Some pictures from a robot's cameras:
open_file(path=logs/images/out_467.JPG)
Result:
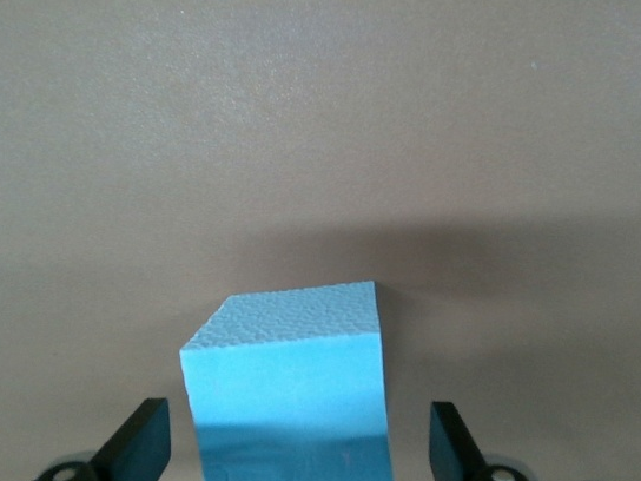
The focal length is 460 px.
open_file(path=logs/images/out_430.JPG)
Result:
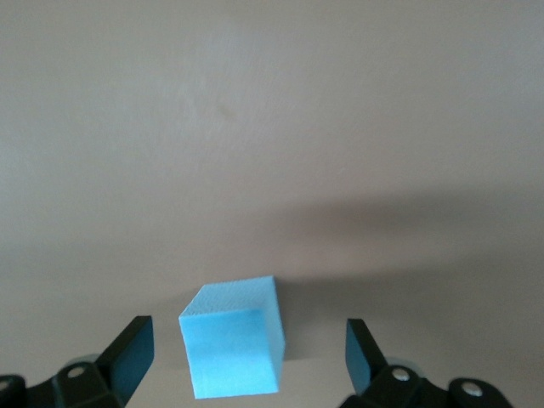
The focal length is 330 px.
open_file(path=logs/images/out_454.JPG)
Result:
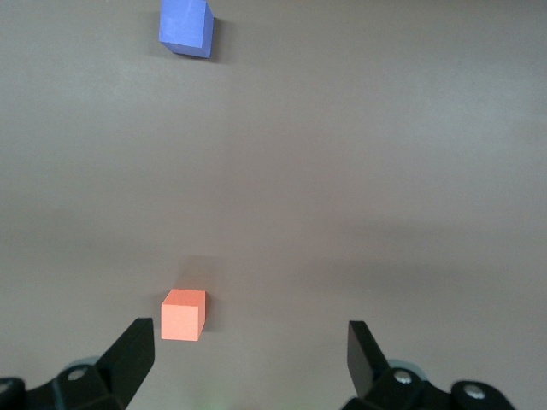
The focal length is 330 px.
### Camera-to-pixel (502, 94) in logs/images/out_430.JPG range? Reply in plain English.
Pixel (502, 94) in logs/images/out_430.JPG sits 232 mm from the camera.

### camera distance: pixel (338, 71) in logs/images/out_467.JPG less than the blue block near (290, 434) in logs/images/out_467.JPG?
No

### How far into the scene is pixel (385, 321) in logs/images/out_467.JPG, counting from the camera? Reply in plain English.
From where the picture was taken, pixel (385, 321) in logs/images/out_467.JPG is about 186 mm away.

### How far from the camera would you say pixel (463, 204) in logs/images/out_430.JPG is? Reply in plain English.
Pixel (463, 204) in logs/images/out_430.JPG has a depth from the camera of 245 mm.

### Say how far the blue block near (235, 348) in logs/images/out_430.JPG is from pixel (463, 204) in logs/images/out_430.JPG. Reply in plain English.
The real-world distance between the blue block near (235, 348) in logs/images/out_430.JPG and pixel (463, 204) in logs/images/out_430.JPG is approximately 195 mm.

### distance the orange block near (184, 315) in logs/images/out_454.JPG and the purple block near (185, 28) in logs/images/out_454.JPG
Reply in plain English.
The Euclidean distance from the orange block near (184, 315) in logs/images/out_454.JPG to the purple block near (185, 28) in logs/images/out_454.JPG measures 432 mm.

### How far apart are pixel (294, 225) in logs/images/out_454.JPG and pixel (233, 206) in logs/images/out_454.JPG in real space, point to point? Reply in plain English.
Pixel (294, 225) in logs/images/out_454.JPG and pixel (233, 206) in logs/images/out_454.JPG sit about 108 mm from each other.

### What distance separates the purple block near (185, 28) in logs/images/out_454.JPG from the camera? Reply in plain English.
The purple block near (185, 28) in logs/images/out_454.JPG appears at a camera distance of 448 mm.

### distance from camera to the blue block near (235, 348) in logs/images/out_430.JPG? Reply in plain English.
The blue block near (235, 348) in logs/images/out_430.JPG lies at roughly 212 mm from the camera.

